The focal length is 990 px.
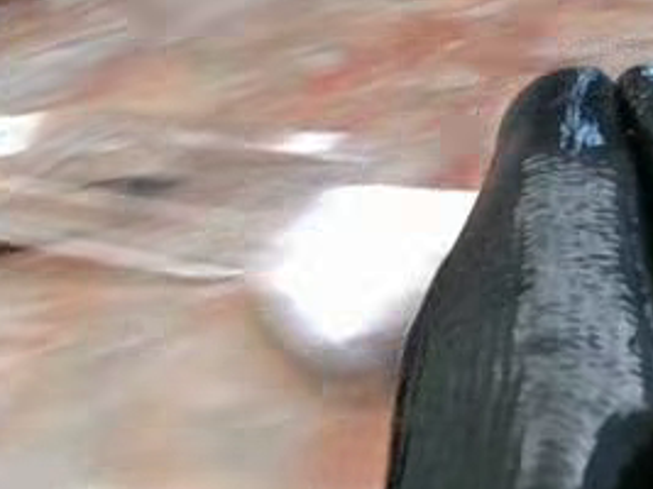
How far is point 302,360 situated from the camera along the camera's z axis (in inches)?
14.19

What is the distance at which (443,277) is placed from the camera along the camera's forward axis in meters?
0.066

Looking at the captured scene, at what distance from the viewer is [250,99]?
63.6cm

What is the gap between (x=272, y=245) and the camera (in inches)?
17.45

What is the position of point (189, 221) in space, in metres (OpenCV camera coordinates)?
(-0.064, -0.012, 0.488)

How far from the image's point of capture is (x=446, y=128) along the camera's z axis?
50.3 cm

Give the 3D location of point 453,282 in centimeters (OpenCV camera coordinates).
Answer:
(0.8, 0.2, 6.5)

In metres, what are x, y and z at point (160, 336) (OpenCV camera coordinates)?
(-0.064, 0.035, 0.405)

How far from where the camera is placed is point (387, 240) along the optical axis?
37.8 centimetres

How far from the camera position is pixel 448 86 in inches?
21.92

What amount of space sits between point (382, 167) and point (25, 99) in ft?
1.381

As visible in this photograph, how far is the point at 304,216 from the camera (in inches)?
18.00

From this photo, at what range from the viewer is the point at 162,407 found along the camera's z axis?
1.189 ft
